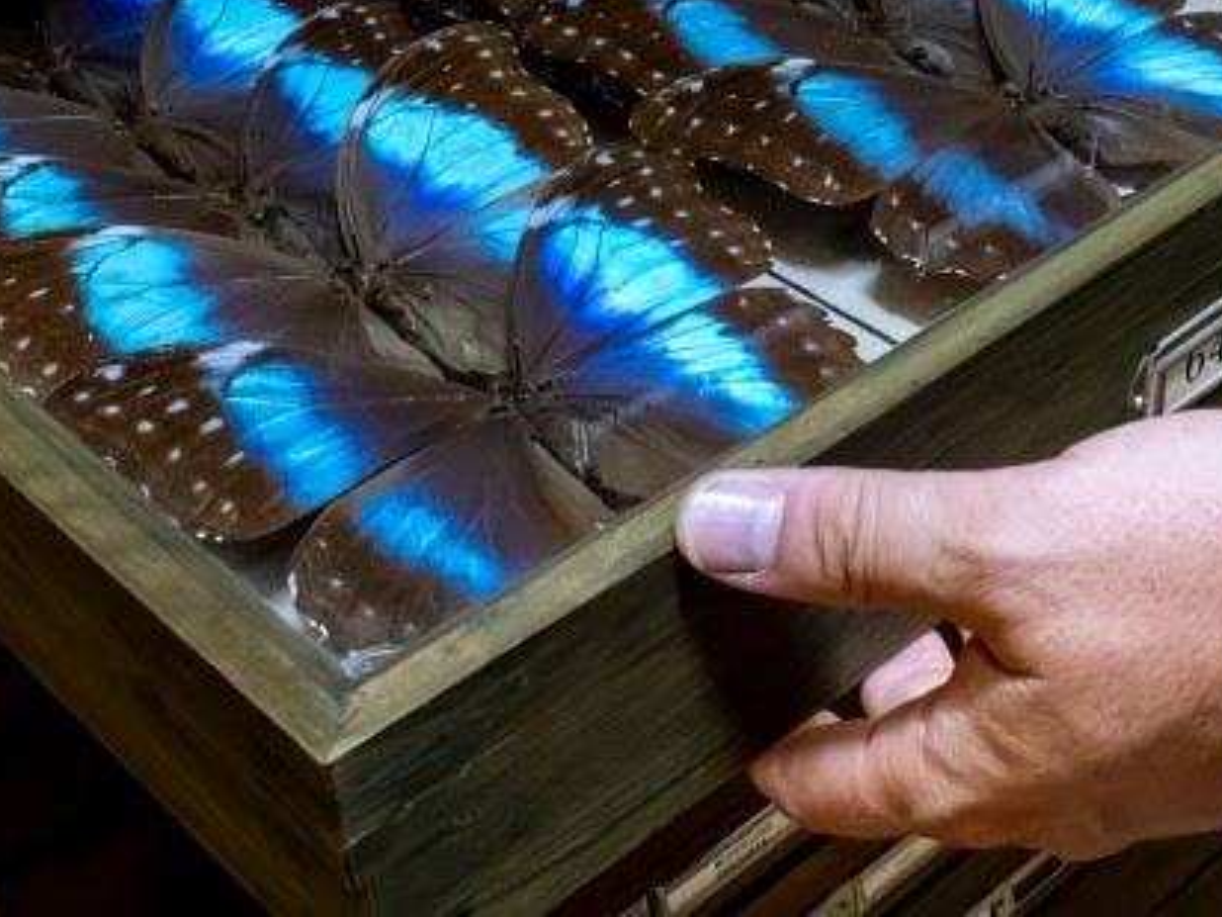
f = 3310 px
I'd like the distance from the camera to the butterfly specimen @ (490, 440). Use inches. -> 29.5 in
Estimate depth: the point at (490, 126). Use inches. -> 33.3 in
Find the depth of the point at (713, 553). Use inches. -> 26.7 in
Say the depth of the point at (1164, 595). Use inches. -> 29.1 in
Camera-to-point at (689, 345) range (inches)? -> 30.3 in
